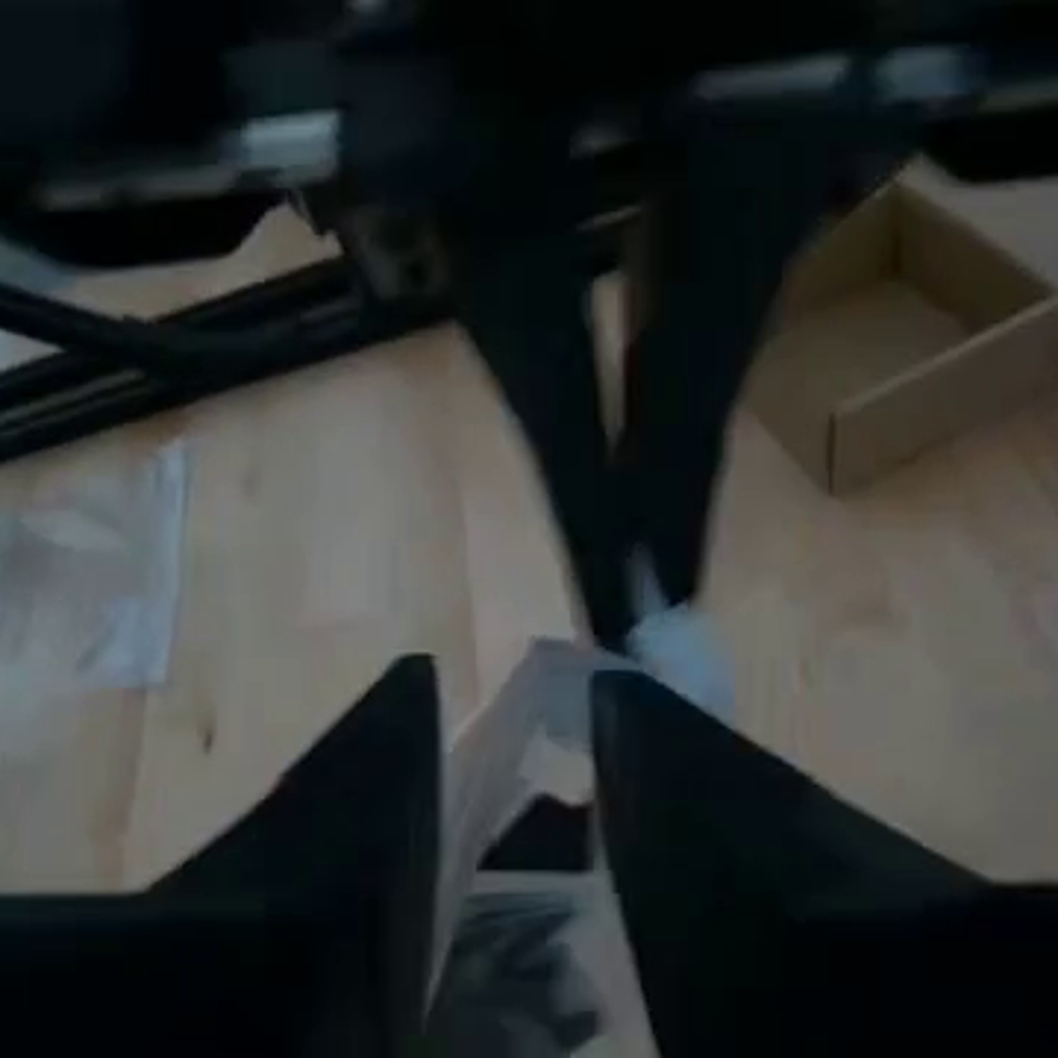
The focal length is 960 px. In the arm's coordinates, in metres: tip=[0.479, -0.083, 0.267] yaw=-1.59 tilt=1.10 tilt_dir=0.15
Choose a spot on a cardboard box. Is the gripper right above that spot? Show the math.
Cardboard box: at (918, 324)
Going straight down, the gripper lands: below the image
Gap right in the image ≈ 0.156 m
Gap up in the image ≈ 0.303 m
Image right, in the arm's axes = (cos(yaw), sin(yaw)) = (cos(-1.59), sin(-1.59)) = (-0.019, -1.000)
Image up, in the arm's axes = (-sin(yaw), cos(yaw)) = (1.000, -0.019)
Move = gap right × image right + gap up × image up = 0.156 × (-0.019, -1.000) + 0.303 × (1.000, -0.019) = (0.300, -0.162) m
Goal = tip + move = (0.479, -0.083) + (0.300, -0.162) = (0.779, -0.245) m
Distance to move = √(0.300² + (-0.162)²) = 0.341 m
Lined up (within 0.02 m)? 0.341 ≥ 0.02, so no
